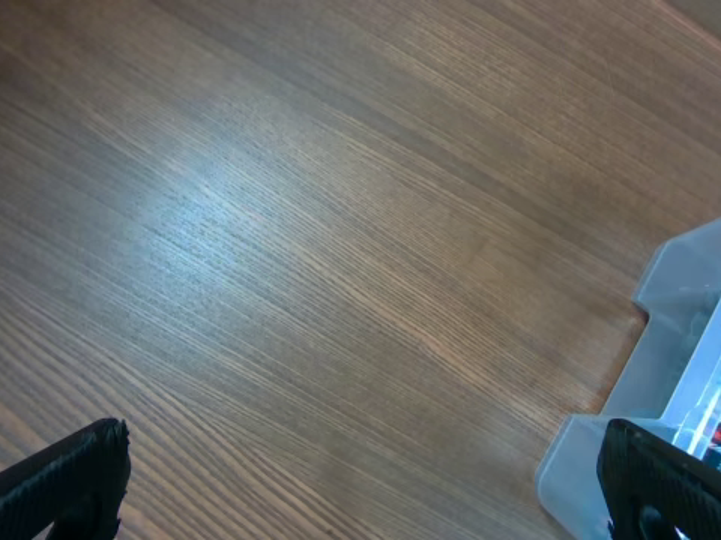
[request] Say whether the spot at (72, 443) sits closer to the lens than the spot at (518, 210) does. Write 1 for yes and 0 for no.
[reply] 1
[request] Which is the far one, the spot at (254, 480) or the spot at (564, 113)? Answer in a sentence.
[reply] Comparing the spot at (254, 480) with the spot at (564, 113), the object at greater depth is the spot at (564, 113).
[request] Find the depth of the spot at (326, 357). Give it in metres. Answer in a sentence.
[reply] Along the camera's viewing axis, the spot at (326, 357) is 0.349 meters out.
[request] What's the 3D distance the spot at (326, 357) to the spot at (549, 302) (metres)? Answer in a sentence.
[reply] distance from the spot at (326, 357) to the spot at (549, 302) is roughly 0.175 meters
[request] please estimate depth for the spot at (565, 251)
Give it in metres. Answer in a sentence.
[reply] The distance between the camera and the spot at (565, 251) comes out to 0.380 meters.
